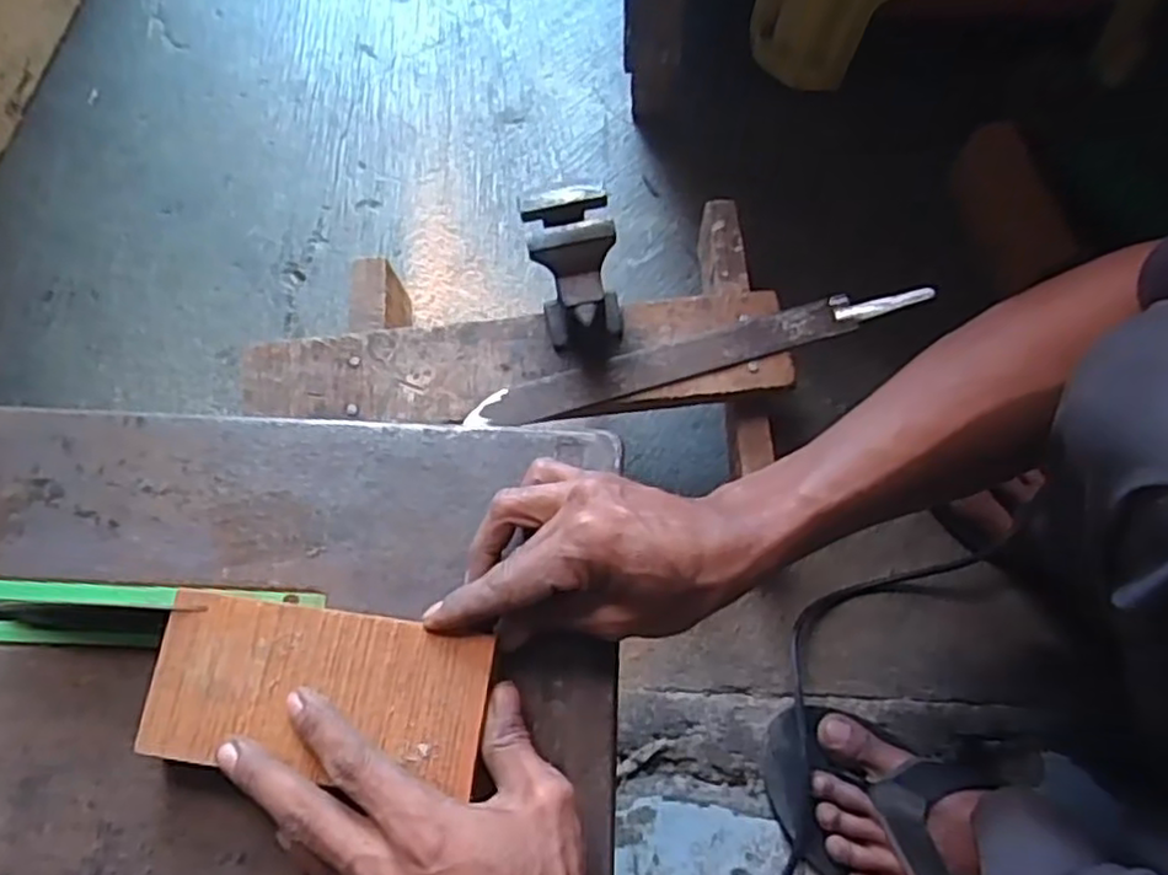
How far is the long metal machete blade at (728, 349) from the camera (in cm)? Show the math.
Edge pixels: (461, 422), (933, 287)
True size ≈ 36.7 cm
Size in the image = √((933 − 461)² + (422 − 287)²) = 491 px
Focal length ≈ 800 px
Distance from the camera = focal length × true size / size in the image = 800 × 36.7 / 491 = 59.8 cm
